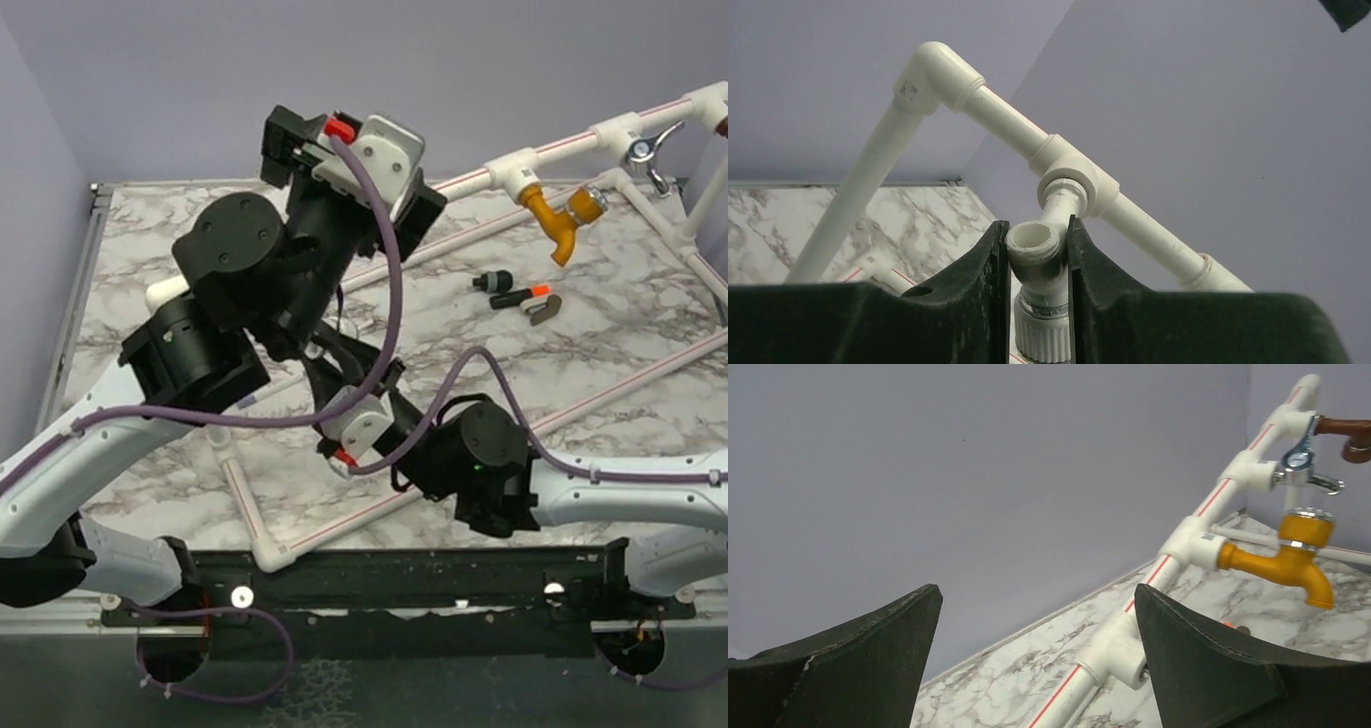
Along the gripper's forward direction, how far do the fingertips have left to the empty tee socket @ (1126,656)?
0.9 inches
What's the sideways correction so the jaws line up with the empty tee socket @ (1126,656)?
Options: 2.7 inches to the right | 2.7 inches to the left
2.7 inches to the right
